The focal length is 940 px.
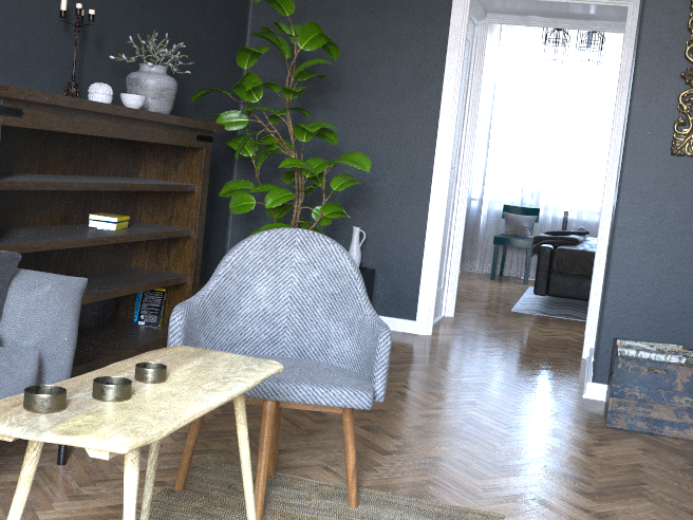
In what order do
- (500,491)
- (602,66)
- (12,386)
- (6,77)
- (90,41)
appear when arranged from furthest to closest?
(602,66)
(90,41)
(6,77)
(500,491)
(12,386)

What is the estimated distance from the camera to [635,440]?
3967 mm

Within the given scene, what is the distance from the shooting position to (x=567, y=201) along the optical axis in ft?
34.8

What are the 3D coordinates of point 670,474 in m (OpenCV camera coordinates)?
(1.24, 0.82, 3.53)

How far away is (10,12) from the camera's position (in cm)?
387

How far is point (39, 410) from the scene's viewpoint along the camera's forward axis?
1.65m

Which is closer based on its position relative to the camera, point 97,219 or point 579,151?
point 97,219

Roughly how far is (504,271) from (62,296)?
7.98 meters

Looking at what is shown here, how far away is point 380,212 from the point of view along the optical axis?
240 inches

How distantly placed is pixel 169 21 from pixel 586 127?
6.07 meters

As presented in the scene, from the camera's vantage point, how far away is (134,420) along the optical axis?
1.67 metres

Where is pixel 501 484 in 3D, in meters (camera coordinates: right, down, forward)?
(0.53, 0.77, 3.21)

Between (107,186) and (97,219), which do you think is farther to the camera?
(97,219)

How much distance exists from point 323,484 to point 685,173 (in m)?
2.55

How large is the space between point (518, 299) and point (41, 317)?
610 cm

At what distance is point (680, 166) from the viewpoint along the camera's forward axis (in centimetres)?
452

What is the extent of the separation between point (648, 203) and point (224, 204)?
2.87 metres

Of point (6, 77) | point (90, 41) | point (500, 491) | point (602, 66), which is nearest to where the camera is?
point (500, 491)

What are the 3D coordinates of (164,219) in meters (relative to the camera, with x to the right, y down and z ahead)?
(-0.96, -0.21, 4.98)

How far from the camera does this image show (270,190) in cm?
511

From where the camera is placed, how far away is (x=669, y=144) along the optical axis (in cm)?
453

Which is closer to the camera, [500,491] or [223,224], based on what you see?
[500,491]

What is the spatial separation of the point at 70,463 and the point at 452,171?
13.6 ft
